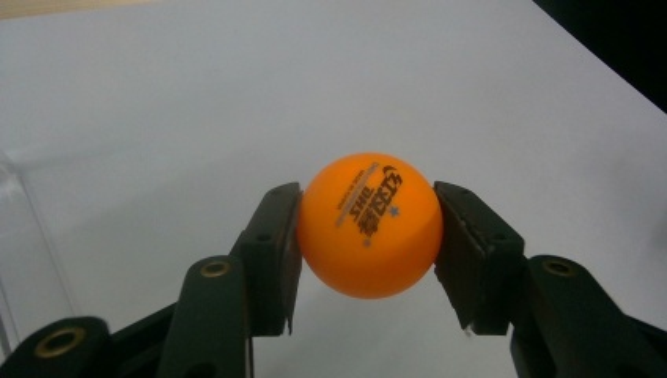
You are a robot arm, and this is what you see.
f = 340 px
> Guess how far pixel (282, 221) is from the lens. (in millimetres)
80 millimetres.
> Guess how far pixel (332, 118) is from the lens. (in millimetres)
254 millimetres.
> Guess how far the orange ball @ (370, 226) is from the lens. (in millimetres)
79 millimetres.
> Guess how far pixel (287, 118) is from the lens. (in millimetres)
242 millimetres.
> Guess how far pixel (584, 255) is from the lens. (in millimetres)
257 millimetres.
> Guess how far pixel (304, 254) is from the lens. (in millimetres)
89 millimetres.
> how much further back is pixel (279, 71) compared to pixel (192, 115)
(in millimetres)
Pixel (279, 71) is 41 millimetres farther back.
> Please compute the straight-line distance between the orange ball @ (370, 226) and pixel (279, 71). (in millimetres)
Looks like 214 millimetres.
